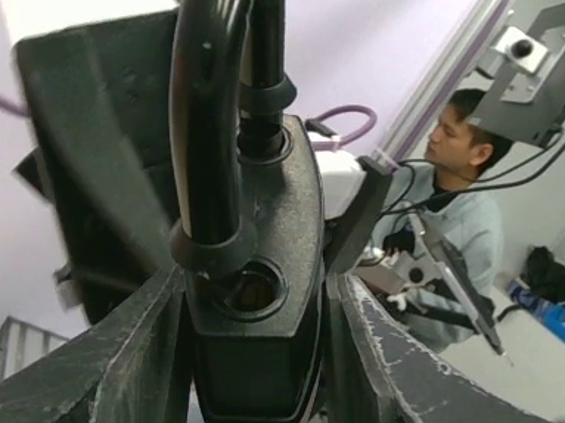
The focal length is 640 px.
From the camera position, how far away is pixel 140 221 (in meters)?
0.176

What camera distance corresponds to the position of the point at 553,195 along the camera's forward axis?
305.9 cm

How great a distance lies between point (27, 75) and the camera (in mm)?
187

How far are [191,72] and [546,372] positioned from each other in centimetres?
296.4

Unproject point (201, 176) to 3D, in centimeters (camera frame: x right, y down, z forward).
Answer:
(-1.3, -0.6, 10.1)

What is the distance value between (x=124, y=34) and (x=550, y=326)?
3.047 m

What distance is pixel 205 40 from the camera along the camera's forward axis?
0.295ft

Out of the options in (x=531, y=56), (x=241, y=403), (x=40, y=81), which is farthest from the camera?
(x=531, y=56)

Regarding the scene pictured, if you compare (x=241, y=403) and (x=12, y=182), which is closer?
(x=241, y=403)

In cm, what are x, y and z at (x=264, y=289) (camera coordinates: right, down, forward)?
(-0.3, 1.4, 11.9)

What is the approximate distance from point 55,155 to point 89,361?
108 millimetres

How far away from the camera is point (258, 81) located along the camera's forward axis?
124 mm

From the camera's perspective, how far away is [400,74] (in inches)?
31.31

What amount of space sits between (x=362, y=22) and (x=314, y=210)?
2.193ft

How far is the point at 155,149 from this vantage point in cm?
21.5

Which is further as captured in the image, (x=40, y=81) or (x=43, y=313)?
(x=43, y=313)

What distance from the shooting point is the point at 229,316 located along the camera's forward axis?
0.387ft
